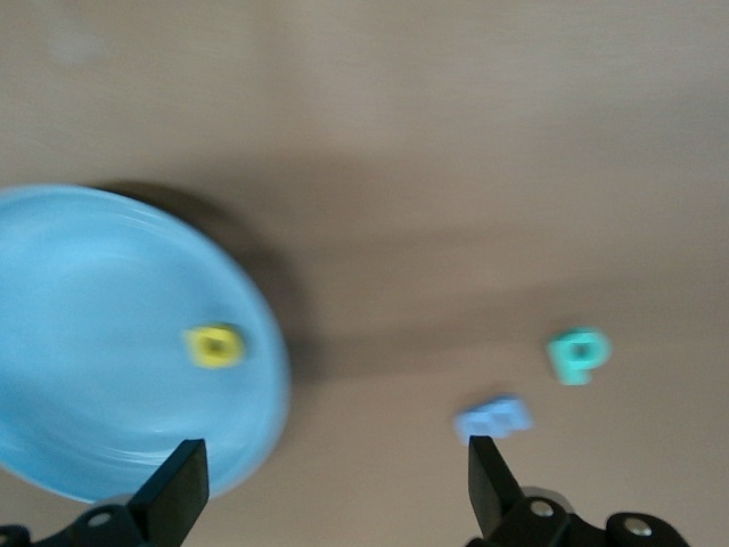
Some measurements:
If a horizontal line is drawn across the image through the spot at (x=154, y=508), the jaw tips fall above it.
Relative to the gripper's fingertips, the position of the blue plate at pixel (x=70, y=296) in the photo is higher.
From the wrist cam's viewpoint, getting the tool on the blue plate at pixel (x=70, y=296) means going up.
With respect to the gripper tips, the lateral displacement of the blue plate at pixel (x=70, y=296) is 15.5 centimetres to the left.
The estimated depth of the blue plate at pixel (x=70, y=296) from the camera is 24.3 centimetres.
